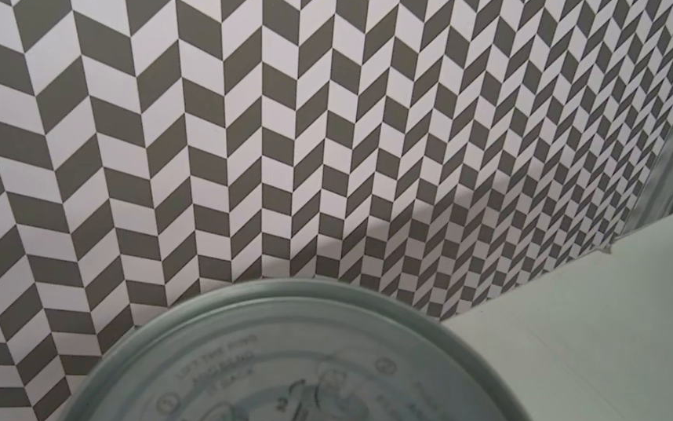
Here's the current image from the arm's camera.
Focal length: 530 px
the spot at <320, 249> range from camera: 0.455 m
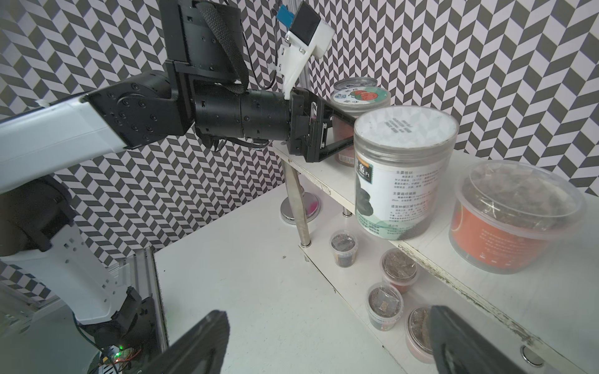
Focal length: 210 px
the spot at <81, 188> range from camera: 0.556 m
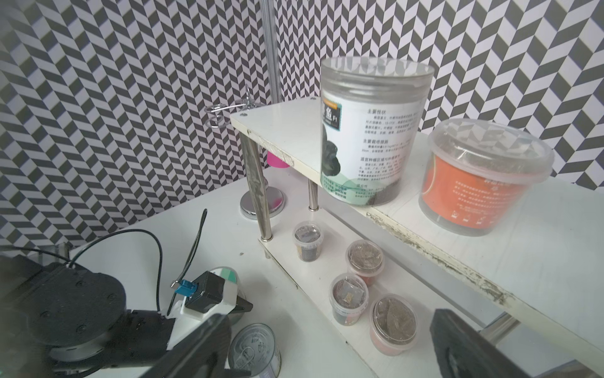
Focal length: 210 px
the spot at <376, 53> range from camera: 0.504 m
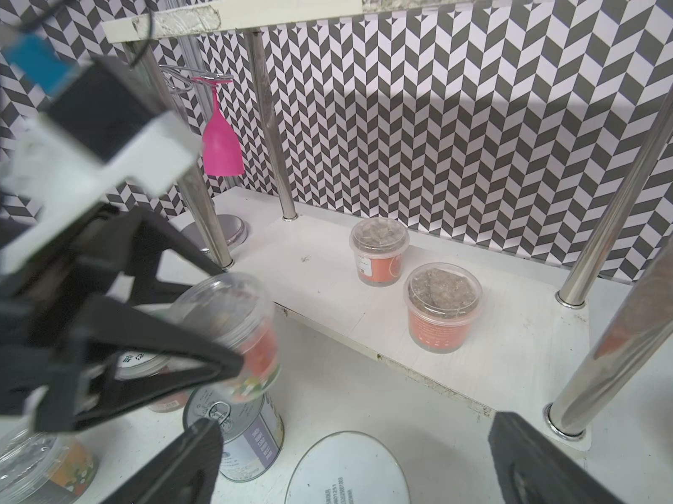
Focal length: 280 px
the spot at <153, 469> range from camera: 0.065 m
